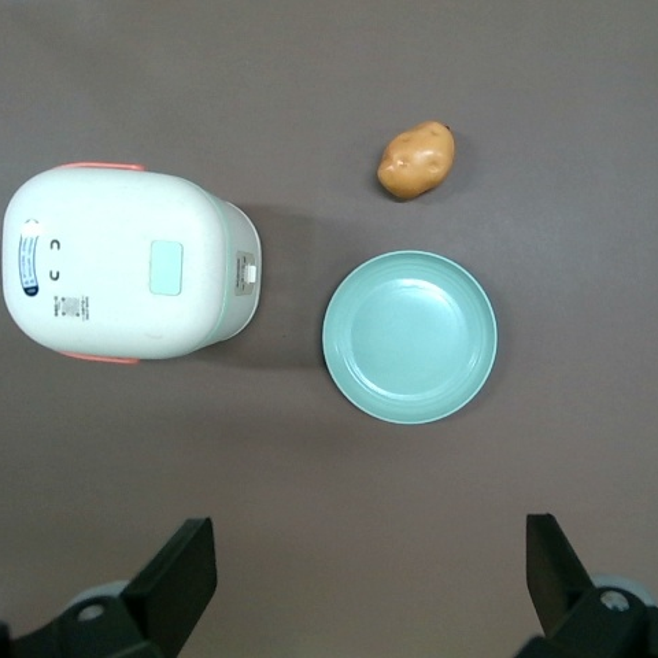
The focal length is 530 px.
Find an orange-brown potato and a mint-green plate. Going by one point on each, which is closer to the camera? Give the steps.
Orange-brown potato: at (420, 156), depth ≈ 55.4 cm
Mint-green plate: at (410, 328), depth ≈ 61.8 cm
Compare the depths: 55.4 < 61.8
Closer to the camera: orange-brown potato
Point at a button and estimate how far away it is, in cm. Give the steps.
Position in the image: (166, 254)
Edges: (165, 241), (165, 294)
Apparent size = 294 - 241 = 53 px
True size ≈ 4.3 cm
Depth = focal length × true size / apparent size = 530 × 4.3 / 53 = 43.0 cm
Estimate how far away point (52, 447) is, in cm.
64.2
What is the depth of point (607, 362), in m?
0.625
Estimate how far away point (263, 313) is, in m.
0.625
